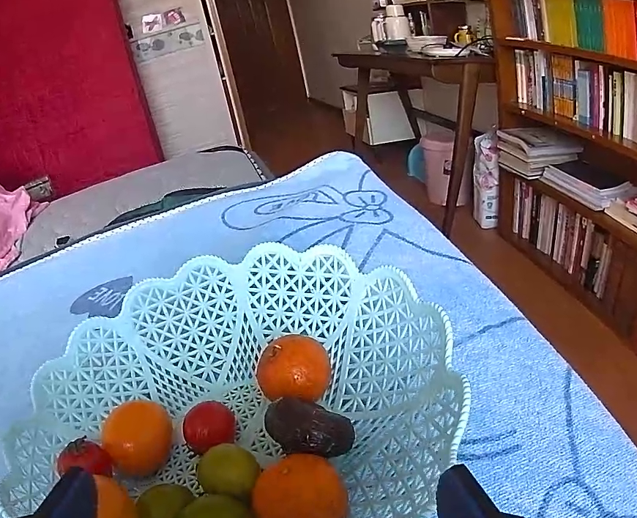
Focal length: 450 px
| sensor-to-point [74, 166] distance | 8.8 ft |
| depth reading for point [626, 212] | 3.7 ft |
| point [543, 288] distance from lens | 4.8 ft |
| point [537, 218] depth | 5.3 ft |
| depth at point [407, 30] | 6.6 ft |
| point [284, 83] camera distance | 17.0 ft |
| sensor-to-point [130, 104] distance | 8.8 ft |
